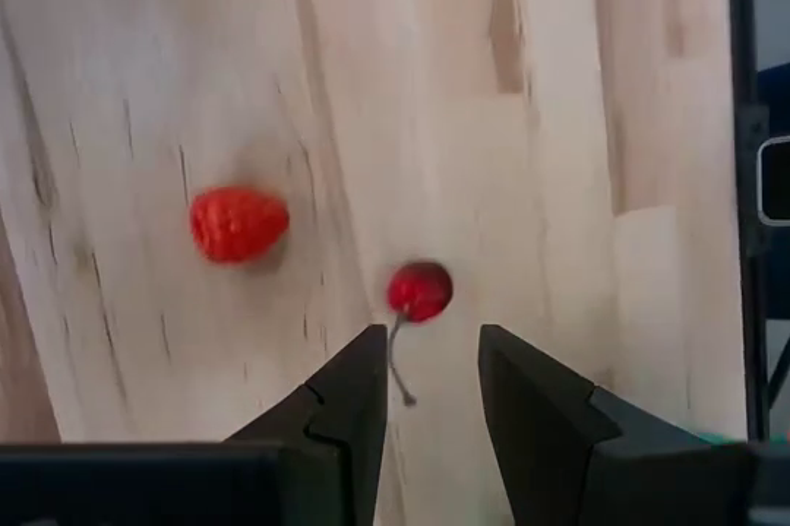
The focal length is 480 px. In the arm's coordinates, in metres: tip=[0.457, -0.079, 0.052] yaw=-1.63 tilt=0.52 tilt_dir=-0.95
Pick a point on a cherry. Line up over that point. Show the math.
Cherry: at (419, 290)
Going straight down, the gripper lands at: (356, 316)
Gap right in the picture ≈ 0.017 m
Gap up in the picture ≈ 0.010 m
Picture right, in the arm's axes = (cos(yaw), sin(yaw)) = (cos(-1.63), sin(-1.63)) = (-0.059, -0.998)
Picture up, in the arm's axes = (-sin(yaw), cos(yaw)) = (0.998, -0.059)
Move = gap right × picture right + gap up × picture up = 0.017 × (-0.059, -0.998) + 0.010 × (0.998, -0.059) = (0.009, -0.018) m
Goal = tip + move = (0.457, -0.079) + (0.009, -0.018) = (0.466, -0.097) m
Length of the move = √(0.009² + (-0.018)²) = 0.02012 m
Lined up already (within 0.02 m)? 0.02012 ≥ 0.02, so no
